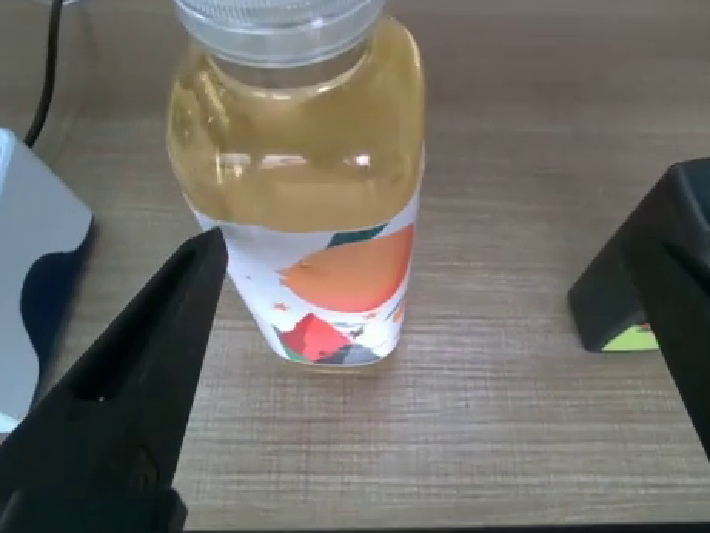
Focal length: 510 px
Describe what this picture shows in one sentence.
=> A bottle of pale yellow liquid with a fruit-patterned label stands on a wood-grain surface near the black fingers of an open gripper, with a white object on the left and a black object on the right.
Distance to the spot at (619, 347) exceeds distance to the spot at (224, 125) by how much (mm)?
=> It's 111 mm deeper.
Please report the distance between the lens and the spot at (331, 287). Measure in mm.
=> Looks like 153 mm.
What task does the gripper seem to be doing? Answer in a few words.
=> Reaching to grasp a bottle
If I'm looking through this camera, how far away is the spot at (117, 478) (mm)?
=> It's roughly 71 mm from the lens.
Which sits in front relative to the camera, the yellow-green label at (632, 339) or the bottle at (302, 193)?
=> The bottle sits closer.
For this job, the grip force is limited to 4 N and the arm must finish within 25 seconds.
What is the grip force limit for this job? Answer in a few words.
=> 4 N
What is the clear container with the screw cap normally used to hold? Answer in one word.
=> Drink
